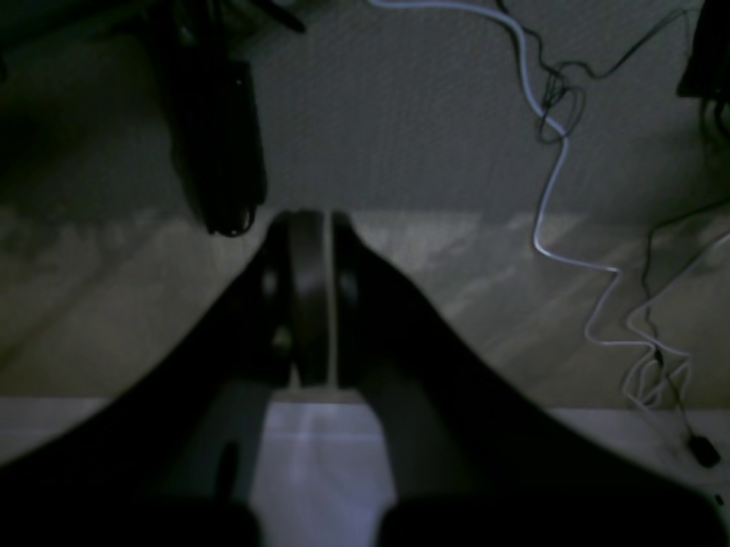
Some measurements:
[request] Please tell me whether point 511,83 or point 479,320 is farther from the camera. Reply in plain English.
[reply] Probably point 479,320.
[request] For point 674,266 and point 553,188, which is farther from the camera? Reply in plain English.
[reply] Point 674,266, it's more distant.
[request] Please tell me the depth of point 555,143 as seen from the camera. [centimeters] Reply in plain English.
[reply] About 67 cm.
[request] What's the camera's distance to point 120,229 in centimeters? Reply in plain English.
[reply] Somewhere near 69 cm.
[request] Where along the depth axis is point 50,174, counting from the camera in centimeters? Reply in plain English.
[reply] 62 cm, roughly.
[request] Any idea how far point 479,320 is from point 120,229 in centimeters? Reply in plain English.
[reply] The distance is about 72 cm.
